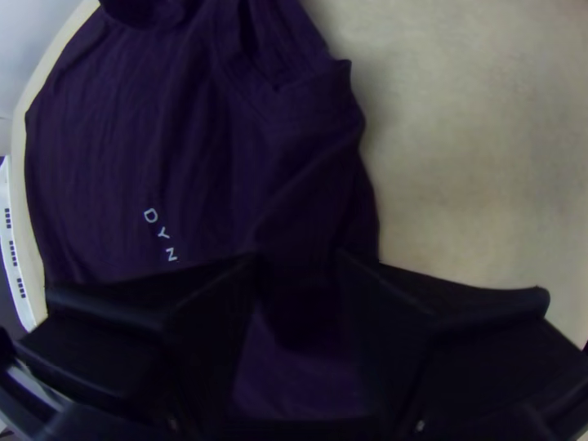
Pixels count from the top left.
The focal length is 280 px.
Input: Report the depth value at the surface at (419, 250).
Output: The distance between the lens and the surface at (419, 250) is 14 centimetres.
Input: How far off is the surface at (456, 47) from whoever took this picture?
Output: Along the camera's viewing axis, the surface at (456, 47) is 12 centimetres out.
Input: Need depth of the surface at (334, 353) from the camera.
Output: The surface at (334, 353) has a depth from the camera of 15 centimetres.
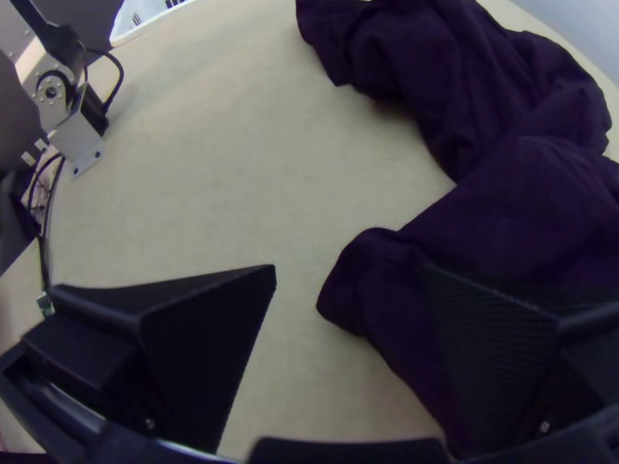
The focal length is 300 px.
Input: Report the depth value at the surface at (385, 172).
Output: The distance between the lens and the surface at (385, 172) is 21 centimetres.
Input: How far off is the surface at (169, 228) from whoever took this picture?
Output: Along the camera's viewing axis, the surface at (169, 228) is 22 centimetres out.
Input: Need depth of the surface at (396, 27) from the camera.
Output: The surface at (396, 27) has a depth from the camera of 18 centimetres.
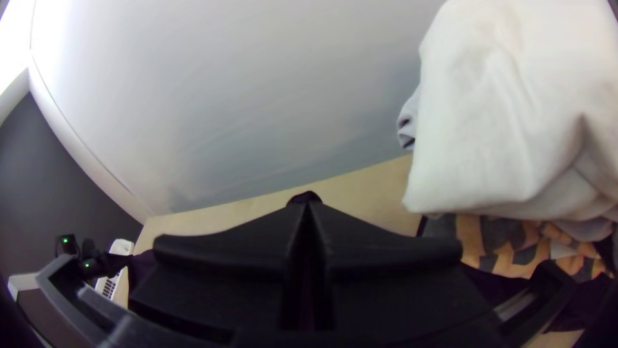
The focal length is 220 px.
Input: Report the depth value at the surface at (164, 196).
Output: The distance between the lens and the surface at (164, 196) is 77 centimetres.
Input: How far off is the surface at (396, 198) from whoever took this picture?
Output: Along the camera's viewing axis, the surface at (396, 198) is 26 centimetres out.
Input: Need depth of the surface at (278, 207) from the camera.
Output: The surface at (278, 207) has a depth from the camera of 36 centimetres.
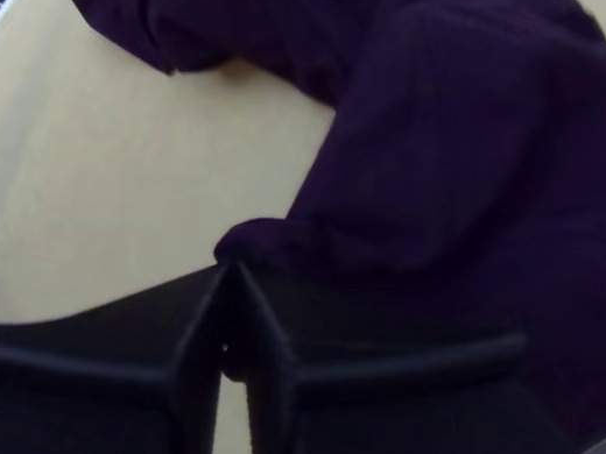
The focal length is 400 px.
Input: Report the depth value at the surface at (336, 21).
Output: The distance between the lens and the surface at (336, 21) is 19 centimetres.
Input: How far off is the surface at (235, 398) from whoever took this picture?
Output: Along the camera's viewing axis, the surface at (235, 398) is 21 centimetres out.
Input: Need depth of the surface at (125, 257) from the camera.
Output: The surface at (125, 257) has a depth from the camera of 25 centimetres.
